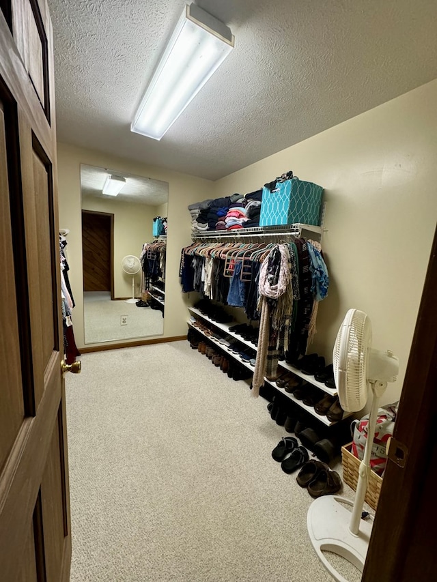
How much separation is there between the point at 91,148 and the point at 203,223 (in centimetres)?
157

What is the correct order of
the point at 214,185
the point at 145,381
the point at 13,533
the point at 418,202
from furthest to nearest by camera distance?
the point at 214,185 > the point at 145,381 > the point at 418,202 > the point at 13,533

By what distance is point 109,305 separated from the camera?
341 cm

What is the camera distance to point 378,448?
4.61 ft

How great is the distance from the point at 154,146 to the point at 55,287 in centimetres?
237

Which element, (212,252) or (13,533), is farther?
(212,252)

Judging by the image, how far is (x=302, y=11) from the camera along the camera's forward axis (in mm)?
1098

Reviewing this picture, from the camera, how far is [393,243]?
165cm

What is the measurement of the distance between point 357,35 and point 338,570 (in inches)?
102

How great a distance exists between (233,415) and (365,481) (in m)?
1.13

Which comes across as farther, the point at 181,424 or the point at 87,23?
the point at 181,424

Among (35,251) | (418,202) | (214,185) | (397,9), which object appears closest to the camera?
(35,251)

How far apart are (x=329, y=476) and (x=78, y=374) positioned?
8.40 ft

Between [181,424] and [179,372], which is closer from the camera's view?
[181,424]

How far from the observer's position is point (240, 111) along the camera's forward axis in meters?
1.86

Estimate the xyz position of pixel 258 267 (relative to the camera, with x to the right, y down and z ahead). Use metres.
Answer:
(0.36, -0.22, 2.13)

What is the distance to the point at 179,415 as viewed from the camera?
6.73 ft

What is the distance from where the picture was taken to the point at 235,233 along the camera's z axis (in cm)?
267

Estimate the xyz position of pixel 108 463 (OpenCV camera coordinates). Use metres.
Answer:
(-0.73, 1.15, 1.56)

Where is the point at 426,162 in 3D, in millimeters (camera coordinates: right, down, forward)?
(1307, -807, 1473)

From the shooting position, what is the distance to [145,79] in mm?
1588

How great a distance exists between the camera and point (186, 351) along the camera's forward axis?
339 cm

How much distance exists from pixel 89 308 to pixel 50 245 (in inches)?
107
